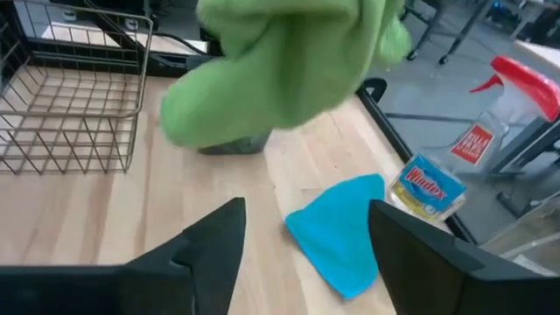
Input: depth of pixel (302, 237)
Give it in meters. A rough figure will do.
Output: It's 0.39m away.
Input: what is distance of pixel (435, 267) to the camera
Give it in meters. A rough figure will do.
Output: Depth: 0.07m.
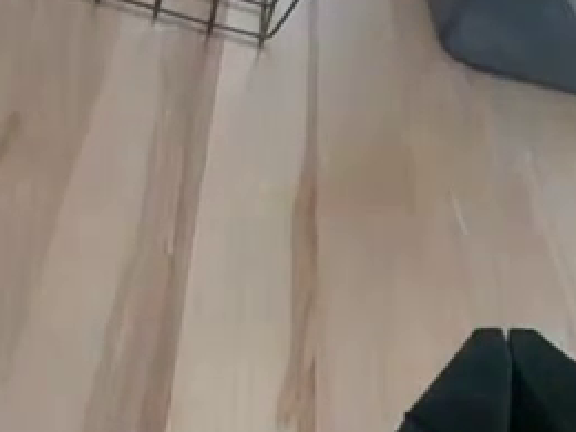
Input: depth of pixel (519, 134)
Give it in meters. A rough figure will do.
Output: It's 0.38m away.
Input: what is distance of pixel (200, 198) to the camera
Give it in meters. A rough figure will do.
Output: Depth: 0.30m.
